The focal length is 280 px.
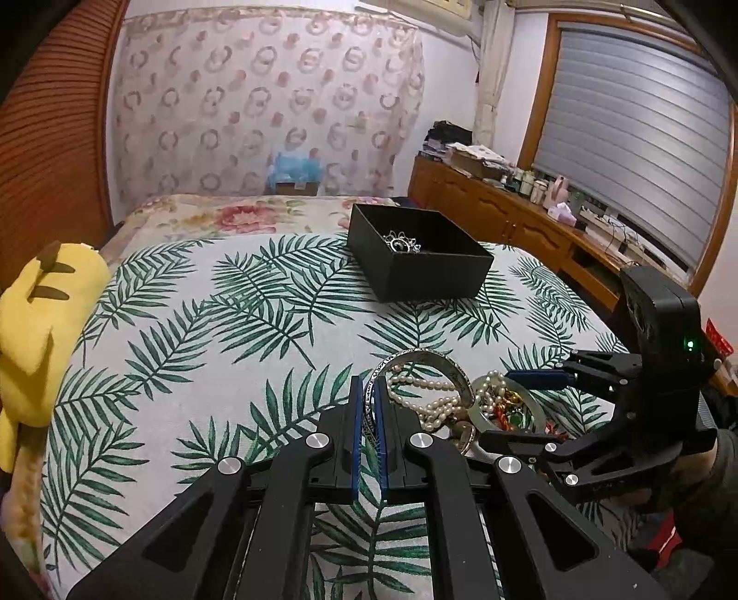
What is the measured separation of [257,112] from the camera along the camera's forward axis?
147.8cm

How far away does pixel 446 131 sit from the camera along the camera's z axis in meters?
1.821

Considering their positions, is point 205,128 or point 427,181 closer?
point 205,128

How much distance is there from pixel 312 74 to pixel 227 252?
6.476 feet

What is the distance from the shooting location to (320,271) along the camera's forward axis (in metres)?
0.303

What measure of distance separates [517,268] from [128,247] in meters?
1.089

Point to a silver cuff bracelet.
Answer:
[423,358]

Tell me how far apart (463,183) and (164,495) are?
203.1 cm

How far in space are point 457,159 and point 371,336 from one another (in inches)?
76.75

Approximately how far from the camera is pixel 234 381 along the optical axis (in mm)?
179

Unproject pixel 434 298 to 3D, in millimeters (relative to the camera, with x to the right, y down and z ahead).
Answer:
(71, -17, 299)

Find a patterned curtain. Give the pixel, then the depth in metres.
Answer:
(258, 101), 1.429 metres

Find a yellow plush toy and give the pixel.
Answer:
(41,323)

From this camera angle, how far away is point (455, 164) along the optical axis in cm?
175.5

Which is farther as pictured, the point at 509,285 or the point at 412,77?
the point at 412,77

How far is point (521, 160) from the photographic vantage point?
64.02 inches

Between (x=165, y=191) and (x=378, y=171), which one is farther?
(x=378, y=171)

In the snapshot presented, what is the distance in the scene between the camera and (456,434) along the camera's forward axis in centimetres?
17.5

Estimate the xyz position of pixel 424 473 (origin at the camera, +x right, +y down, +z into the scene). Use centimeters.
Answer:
(1.6, 4.5, 7.0)

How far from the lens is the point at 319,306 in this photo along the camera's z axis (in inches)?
10.19

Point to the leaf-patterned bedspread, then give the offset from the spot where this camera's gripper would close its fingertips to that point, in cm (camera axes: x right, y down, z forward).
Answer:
(193, 333), offset (-14.5, -1.9, 7.3)
